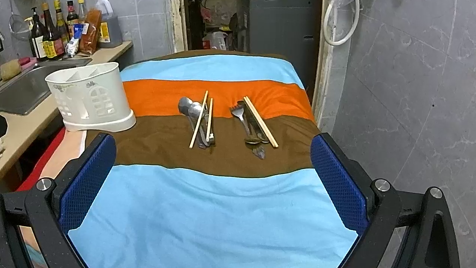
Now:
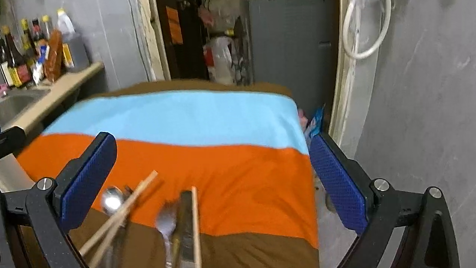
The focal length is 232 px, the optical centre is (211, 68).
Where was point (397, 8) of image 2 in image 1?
[364, 10]
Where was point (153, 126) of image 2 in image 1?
[205, 72]
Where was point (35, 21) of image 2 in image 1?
[70, 2]
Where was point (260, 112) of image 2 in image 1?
[272, 66]
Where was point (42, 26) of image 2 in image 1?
[77, 7]
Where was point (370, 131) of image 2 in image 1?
[345, 104]
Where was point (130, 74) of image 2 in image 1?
[156, 51]
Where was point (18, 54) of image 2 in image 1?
[55, 29]
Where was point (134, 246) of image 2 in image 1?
[221, 126]
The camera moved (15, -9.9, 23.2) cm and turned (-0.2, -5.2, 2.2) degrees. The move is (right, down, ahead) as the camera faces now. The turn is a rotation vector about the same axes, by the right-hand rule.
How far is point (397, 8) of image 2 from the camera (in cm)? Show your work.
Same point in image 1: (364, 10)
Lens distortion: too large to triangulate
Depth ~ 51.7 cm
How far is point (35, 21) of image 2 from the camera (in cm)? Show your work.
Same point in image 1: (70, 2)
Lens distortion: too large to triangulate
Depth ~ 77.4 cm
